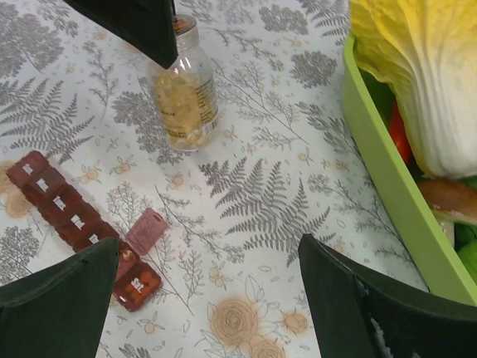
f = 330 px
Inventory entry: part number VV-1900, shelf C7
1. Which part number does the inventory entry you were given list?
VV-1900
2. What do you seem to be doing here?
Picking up or sorting food items
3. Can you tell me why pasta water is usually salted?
Salting the water seasons the pasta as it cooks.
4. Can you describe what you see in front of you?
Black gripper parts reach over a surface printed with ferns and flowers, where a glass jar, a dark reddish-brown segmented strip and a small reddish piece lie near a green container holding a leafy cabbage and other produce.
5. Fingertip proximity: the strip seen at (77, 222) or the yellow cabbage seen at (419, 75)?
the strip
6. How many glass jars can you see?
I can see one glass jar.
